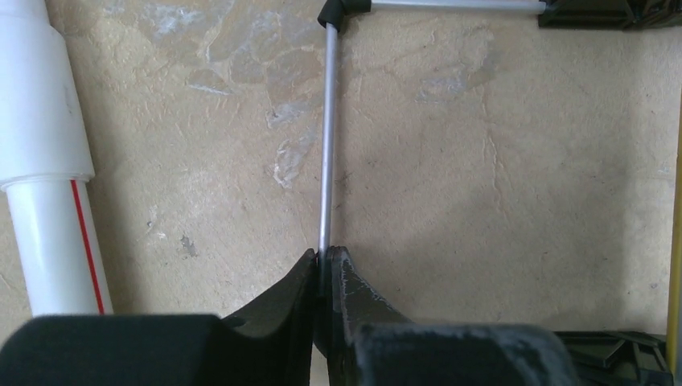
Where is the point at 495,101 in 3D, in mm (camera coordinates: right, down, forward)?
(69, -43, 158)

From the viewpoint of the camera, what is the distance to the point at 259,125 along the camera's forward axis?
160mm

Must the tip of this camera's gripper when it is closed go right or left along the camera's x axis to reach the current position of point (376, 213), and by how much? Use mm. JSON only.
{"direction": "right", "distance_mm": 22}

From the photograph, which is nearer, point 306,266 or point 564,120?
point 306,266

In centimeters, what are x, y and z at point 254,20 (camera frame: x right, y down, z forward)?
(-4.3, -8.2, 16.1)

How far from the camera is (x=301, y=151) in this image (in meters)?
0.160

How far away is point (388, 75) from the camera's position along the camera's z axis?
0.522 ft

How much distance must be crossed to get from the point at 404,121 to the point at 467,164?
35mm

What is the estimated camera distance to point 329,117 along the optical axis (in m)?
0.156

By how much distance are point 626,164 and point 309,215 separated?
14.7cm

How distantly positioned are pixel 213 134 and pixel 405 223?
9.8cm

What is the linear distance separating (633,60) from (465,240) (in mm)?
113

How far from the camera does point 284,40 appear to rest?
0.161 m

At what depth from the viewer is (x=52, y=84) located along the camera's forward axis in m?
0.141

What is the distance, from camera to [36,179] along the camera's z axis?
13.4 cm

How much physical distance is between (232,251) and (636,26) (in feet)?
0.688

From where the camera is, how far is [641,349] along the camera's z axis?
0.488 ft

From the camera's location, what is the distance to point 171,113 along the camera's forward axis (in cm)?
16.1

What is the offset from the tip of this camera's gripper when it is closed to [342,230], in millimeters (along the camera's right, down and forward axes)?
(6, -9, 10)

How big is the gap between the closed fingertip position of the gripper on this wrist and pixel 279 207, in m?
0.032

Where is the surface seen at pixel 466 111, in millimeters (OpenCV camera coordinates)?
(55, -39, 158)

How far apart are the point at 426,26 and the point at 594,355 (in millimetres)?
160

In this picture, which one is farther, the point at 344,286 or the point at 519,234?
the point at 519,234

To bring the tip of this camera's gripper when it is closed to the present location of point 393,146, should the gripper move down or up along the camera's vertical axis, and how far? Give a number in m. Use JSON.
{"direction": "up", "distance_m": 0.047}
